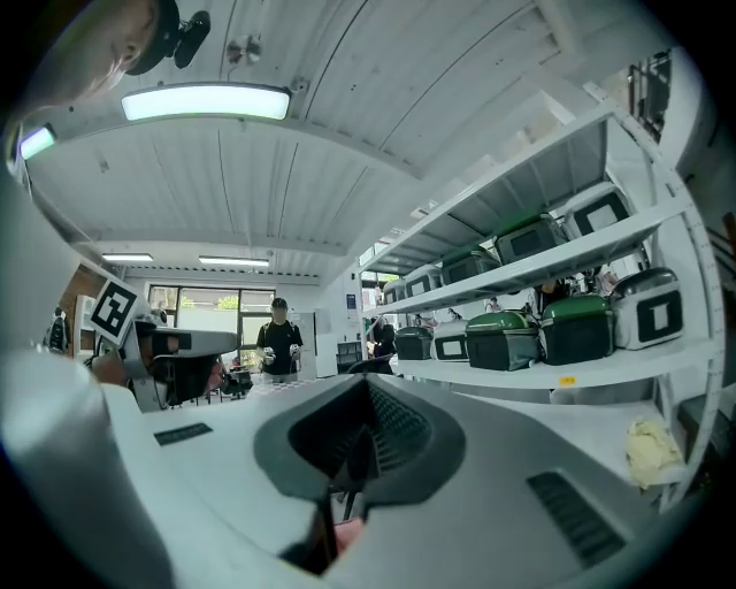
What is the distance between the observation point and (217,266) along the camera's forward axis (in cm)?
320.8

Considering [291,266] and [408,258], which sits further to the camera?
[291,266]

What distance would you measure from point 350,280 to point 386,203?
3103 millimetres

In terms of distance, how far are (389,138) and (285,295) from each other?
3885 mm

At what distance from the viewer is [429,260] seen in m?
1.532

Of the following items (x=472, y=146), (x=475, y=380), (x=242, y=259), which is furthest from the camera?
(x=242, y=259)

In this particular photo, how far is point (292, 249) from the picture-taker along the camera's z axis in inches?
106.57

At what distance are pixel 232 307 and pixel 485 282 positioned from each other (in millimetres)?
4985

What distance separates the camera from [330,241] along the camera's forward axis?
2955 mm

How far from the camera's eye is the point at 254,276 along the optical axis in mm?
3840

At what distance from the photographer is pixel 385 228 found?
2258 millimetres

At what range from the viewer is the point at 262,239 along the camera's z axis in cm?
246.3

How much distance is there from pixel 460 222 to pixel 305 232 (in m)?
2.341

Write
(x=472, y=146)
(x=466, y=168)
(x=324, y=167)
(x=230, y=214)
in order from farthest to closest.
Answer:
1. (x=230, y=214)
2. (x=324, y=167)
3. (x=466, y=168)
4. (x=472, y=146)

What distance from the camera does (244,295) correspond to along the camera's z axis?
388.0 cm

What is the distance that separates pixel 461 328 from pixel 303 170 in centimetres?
197.3

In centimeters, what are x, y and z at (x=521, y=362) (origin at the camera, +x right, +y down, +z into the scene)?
(62.2, 29.5, 54.4)

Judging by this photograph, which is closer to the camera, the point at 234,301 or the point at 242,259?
the point at 242,259

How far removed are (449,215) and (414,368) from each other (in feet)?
2.965

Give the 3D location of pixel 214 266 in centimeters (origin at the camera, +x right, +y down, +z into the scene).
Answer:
(-351.4, -55.5, 315.8)

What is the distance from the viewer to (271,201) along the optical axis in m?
1.840

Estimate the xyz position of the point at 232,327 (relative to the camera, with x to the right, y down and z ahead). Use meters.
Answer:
(-3.381, 0.909, 3.616)

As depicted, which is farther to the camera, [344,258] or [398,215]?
[344,258]
